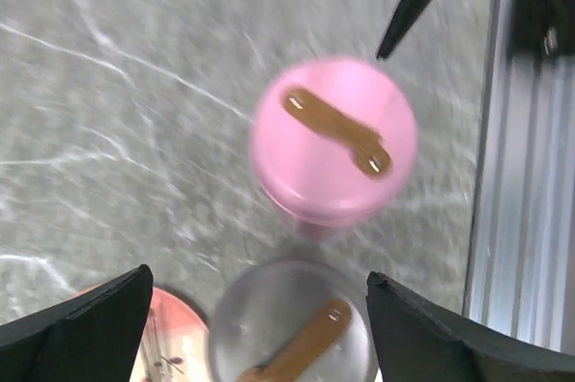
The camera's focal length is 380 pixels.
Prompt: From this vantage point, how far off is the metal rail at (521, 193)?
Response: 38.3 cm

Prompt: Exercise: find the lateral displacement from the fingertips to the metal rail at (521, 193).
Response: 25.7 cm right

